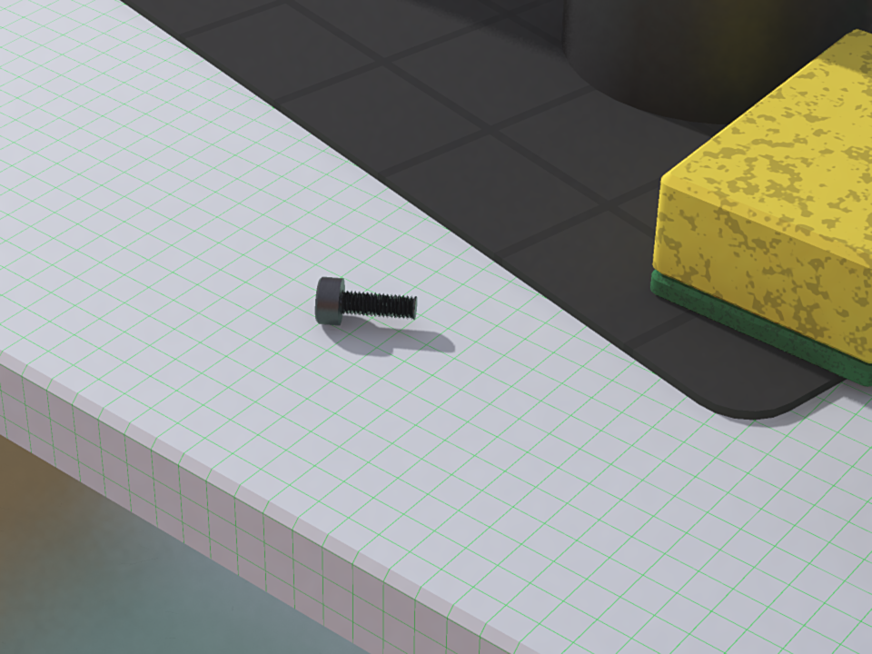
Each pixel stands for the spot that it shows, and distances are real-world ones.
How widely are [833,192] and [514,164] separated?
10.1 centimetres

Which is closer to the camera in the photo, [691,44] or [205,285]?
[205,285]

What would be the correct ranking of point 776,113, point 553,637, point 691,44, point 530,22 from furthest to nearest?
point 530,22, point 691,44, point 776,113, point 553,637

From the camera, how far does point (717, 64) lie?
56.0 centimetres

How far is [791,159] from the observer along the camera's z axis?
0.49 m

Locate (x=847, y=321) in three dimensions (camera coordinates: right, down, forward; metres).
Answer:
(0.093, -0.001, 0.471)

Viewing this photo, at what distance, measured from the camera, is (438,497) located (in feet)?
1.47

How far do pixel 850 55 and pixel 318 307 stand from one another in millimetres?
155

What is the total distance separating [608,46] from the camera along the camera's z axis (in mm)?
574

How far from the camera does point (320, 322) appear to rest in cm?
49.4

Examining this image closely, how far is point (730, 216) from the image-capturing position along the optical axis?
478mm

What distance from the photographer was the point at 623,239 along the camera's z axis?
52.5 cm

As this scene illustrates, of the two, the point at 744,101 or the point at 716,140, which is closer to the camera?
the point at 716,140

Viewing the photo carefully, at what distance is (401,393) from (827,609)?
0.364 ft

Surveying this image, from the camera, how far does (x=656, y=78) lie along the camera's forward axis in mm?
568

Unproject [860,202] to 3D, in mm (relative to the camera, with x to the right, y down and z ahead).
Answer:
(97, -29, 478)

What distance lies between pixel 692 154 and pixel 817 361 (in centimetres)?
5.7
